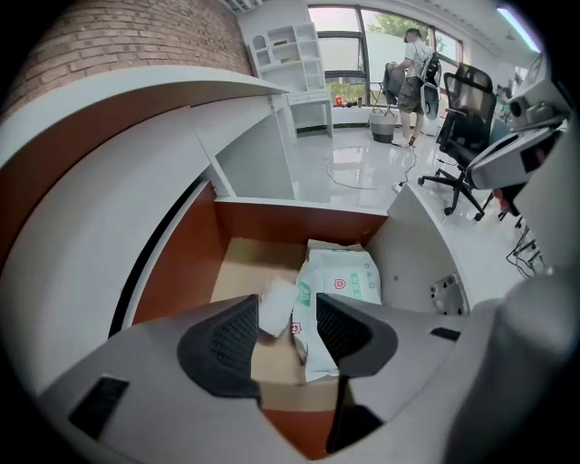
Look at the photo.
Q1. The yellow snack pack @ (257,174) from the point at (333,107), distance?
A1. No yellow snack pack in view

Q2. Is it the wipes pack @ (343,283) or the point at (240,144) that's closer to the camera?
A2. The wipes pack @ (343,283)

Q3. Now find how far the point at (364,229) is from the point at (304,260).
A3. ~118mm

